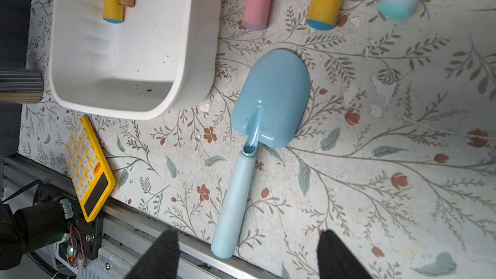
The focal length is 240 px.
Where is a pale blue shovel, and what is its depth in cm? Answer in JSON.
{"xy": [276, 90], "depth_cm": 22.6}
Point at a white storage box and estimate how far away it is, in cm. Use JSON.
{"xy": [133, 68], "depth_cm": 34.2}
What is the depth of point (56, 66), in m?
0.322
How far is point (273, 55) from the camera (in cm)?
24.0
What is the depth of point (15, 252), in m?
0.322
